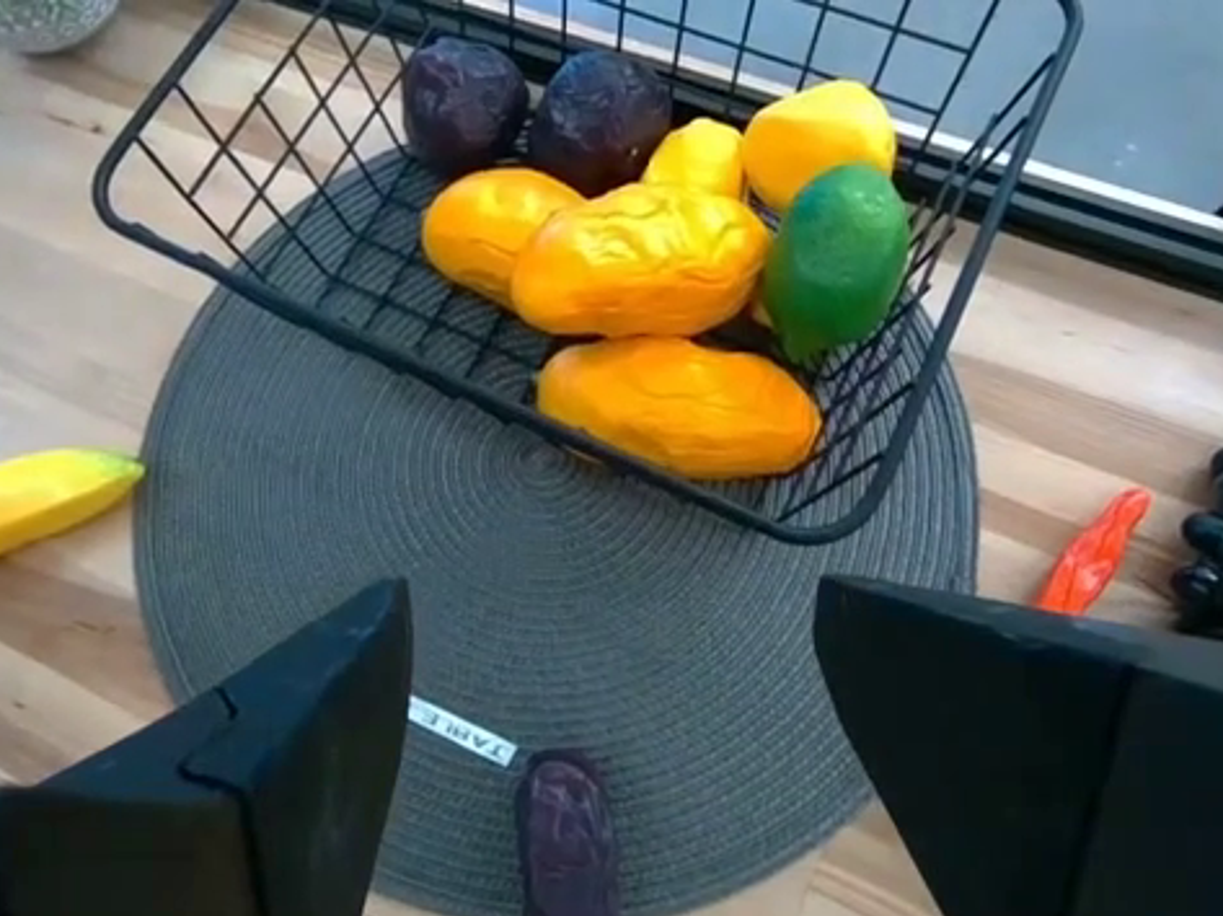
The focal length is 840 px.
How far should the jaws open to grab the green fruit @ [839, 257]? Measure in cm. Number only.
4.7

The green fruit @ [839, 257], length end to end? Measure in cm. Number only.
7.3

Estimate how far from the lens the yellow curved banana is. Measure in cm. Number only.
36.2

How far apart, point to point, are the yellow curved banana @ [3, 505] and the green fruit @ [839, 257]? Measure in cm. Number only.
35.8

